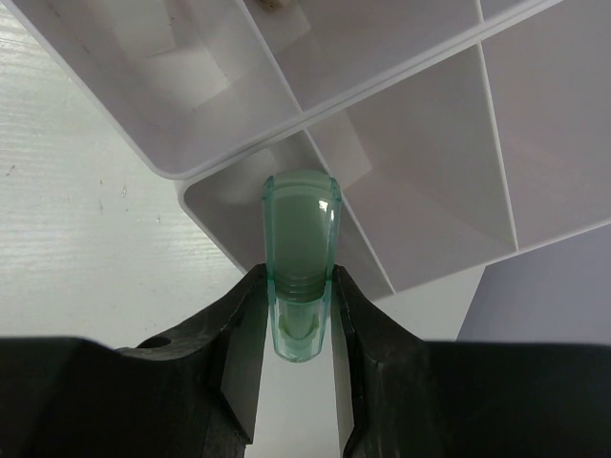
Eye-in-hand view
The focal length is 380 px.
**Question:** Sideways distance, fingertips to the translucent green highlighter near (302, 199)?
**Answer:** right by 0.2 cm

**Question:** my fingertips and the white four-compartment tray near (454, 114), less than 20 cm apart? Write 1 for yes and 0 for no.
**Answer:** 1

**Question:** So how far away from us is the translucent green highlighter in this picture?
**Answer:** 12.6 cm

